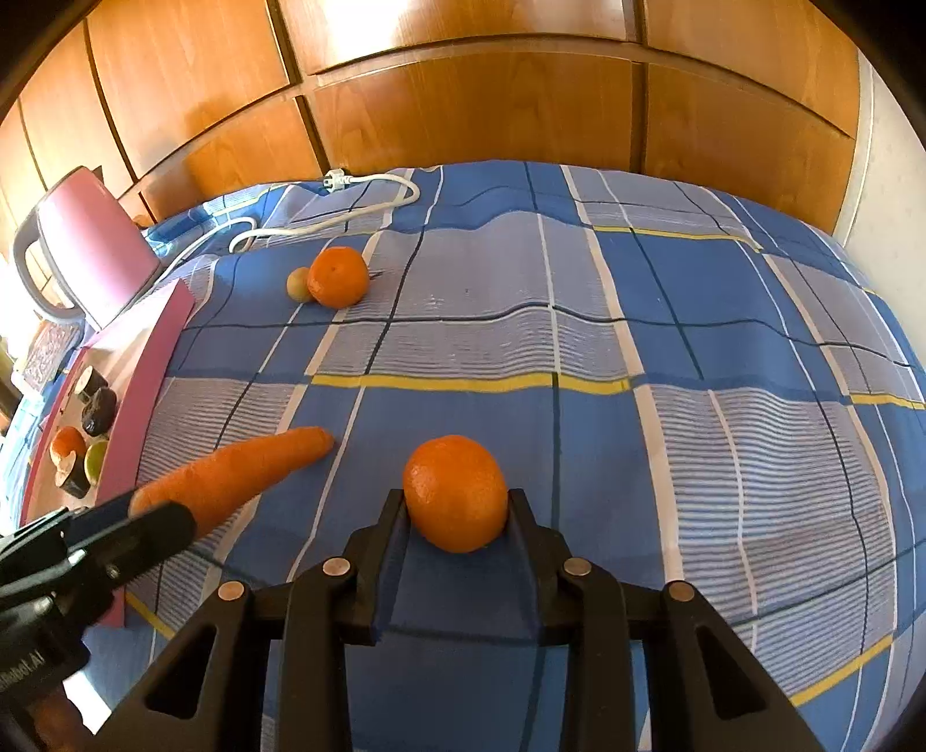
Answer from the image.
**Question:** To bring the small yellow fruit near (297, 283) toward the orange near (455, 486), should the gripper drag it rightward in the image?
**Answer:** Yes

**Question:** If a level laser beam moves downward across the image from its top, which of the orange near (455, 486) or the small yellow fruit near (297, 283) does it cross first?
**Answer:** The small yellow fruit

**Question:** Sorting by position in the frame with the lowest in the image listed first, which of the small yellow fruit near (297, 283) or the orange near (455, 486) comes first?
**Answer:** The orange

**Question:** If the image were wrongly displayed as its mirror image, which way would one look from the small yellow fruit near (297, 283) to find the orange near (455, 486), left or right?
**Answer:** Left

